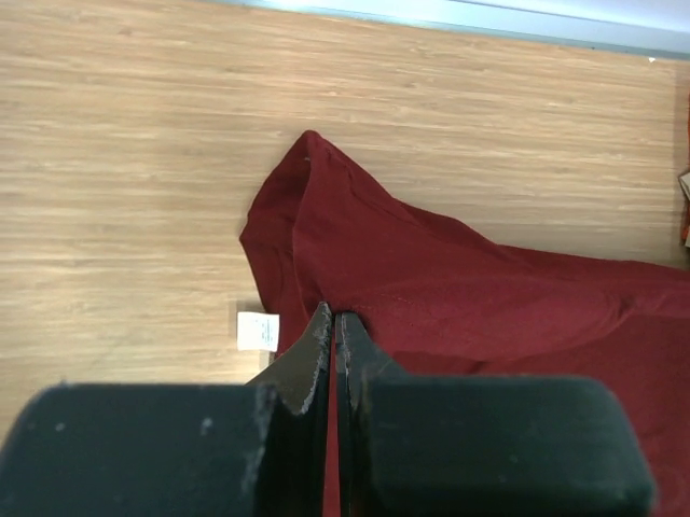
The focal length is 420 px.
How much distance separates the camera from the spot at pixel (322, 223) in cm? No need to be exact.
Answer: 35 cm
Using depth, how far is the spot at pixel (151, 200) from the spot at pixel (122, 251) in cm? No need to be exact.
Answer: 5 cm
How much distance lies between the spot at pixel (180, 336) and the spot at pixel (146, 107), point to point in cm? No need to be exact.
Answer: 19 cm
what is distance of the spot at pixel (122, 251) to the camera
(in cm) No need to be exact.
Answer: 33 cm
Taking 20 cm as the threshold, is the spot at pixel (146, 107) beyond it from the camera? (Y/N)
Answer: Y
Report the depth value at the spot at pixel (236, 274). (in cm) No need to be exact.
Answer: 35 cm
